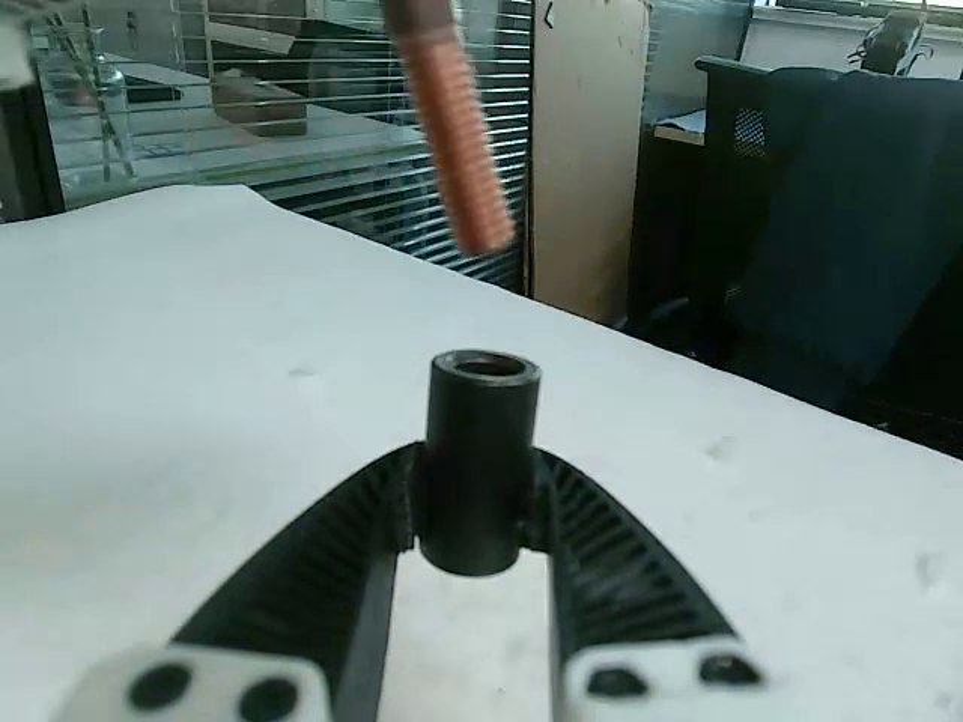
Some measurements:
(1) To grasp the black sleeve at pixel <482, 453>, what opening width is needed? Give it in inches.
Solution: 0.9 inches
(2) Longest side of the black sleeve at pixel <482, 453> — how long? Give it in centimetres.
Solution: 4.1 centimetres
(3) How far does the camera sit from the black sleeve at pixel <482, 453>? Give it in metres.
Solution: 0.118 metres
